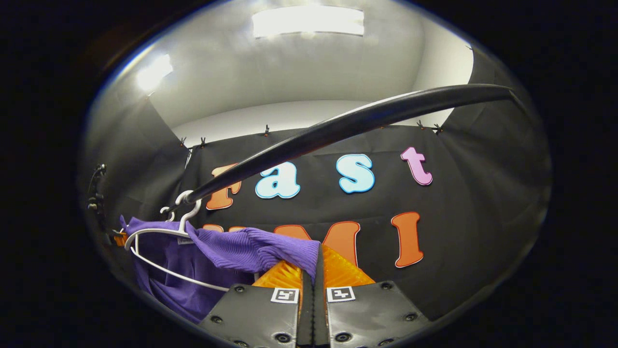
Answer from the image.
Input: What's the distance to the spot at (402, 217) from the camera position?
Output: approximately 63.2 cm
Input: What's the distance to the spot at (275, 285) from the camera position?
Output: approximately 7.0 cm
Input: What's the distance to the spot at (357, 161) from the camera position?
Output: approximately 82.8 cm
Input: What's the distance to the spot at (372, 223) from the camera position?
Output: approximately 62.9 cm
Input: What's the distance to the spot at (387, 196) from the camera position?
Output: approximately 69.9 cm
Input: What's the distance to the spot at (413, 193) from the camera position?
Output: approximately 69.8 cm
